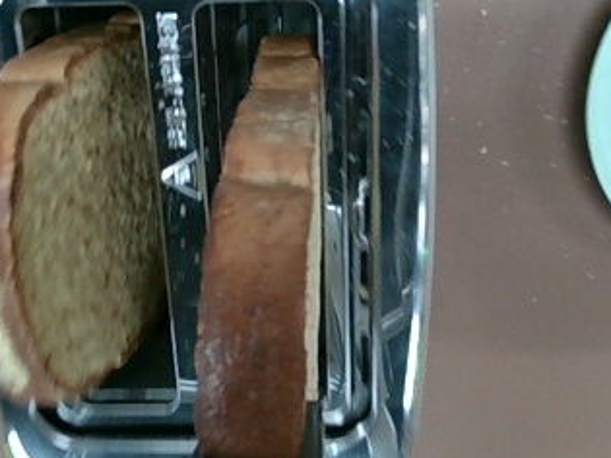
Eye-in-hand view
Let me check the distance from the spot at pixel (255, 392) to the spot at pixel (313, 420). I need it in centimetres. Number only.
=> 3.6
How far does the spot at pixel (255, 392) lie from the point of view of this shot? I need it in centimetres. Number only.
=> 12.4
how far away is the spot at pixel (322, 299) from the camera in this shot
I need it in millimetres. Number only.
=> 251
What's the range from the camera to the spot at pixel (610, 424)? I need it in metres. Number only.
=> 0.484
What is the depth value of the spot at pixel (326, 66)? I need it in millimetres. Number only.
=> 218
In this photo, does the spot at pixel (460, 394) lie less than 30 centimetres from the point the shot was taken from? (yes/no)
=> no
